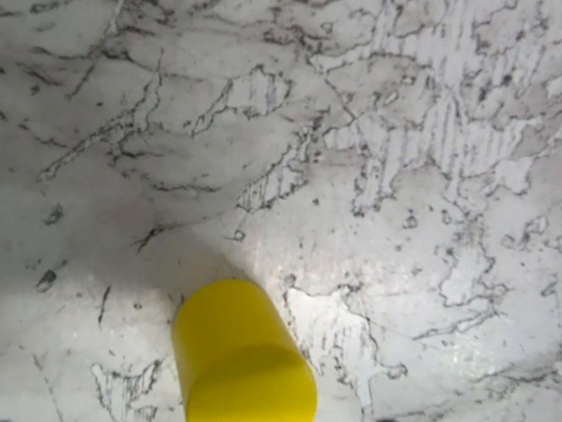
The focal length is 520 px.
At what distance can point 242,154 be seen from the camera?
132 mm

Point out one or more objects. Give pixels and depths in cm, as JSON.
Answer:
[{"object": "yellow cylinder", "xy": [239, 371], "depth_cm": 11.6}]

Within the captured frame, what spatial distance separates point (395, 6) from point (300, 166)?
0.145ft

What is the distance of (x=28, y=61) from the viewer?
0.109 metres

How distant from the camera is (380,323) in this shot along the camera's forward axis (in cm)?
16.1

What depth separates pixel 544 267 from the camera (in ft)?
0.568

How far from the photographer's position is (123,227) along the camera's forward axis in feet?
0.420

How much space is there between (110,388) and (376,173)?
91 mm

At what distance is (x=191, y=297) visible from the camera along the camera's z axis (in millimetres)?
139

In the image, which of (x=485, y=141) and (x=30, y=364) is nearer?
(x=30, y=364)

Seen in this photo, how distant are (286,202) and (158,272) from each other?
38 millimetres

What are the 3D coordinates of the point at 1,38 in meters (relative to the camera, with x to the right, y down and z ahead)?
(-0.063, -0.036, 0.105)

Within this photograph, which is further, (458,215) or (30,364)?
(458,215)

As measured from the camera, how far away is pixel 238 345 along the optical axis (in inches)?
4.61

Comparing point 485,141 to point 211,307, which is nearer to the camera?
point 211,307

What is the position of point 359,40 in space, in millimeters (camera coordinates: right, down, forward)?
(19, -40, 133)

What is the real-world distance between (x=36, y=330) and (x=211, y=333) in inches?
1.86

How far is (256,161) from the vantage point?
13.4 cm
